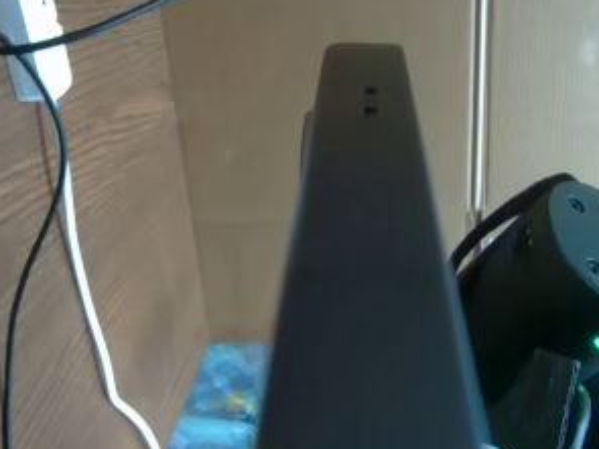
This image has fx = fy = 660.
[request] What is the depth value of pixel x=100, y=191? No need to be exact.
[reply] about 27 inches
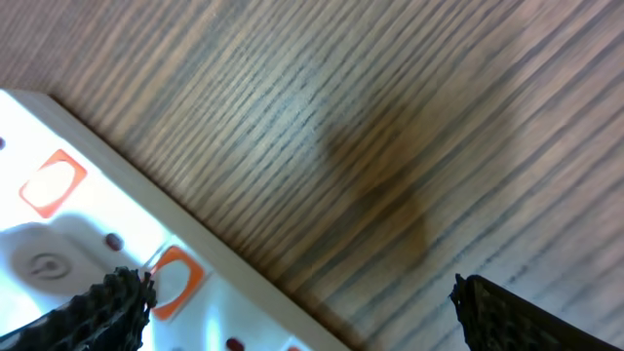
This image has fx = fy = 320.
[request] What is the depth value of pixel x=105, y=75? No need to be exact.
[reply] about 5 inches
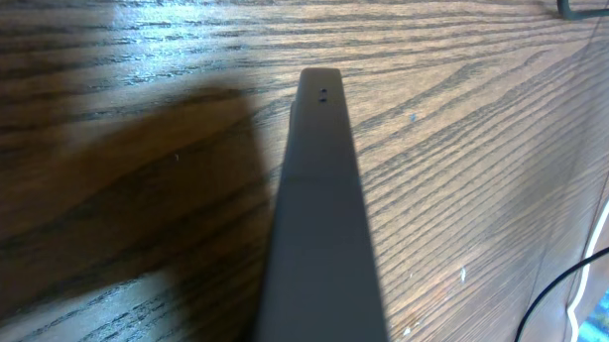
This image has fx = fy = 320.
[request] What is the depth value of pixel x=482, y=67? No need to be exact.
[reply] about 6 inches
